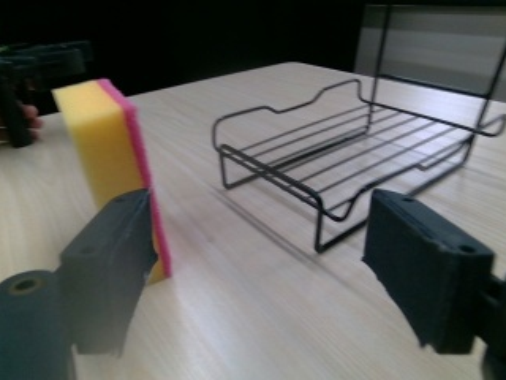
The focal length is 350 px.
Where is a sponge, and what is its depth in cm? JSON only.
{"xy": [101, 151], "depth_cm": 15.8}
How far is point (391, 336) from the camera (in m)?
0.170
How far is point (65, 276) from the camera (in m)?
0.067
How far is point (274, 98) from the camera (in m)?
0.515
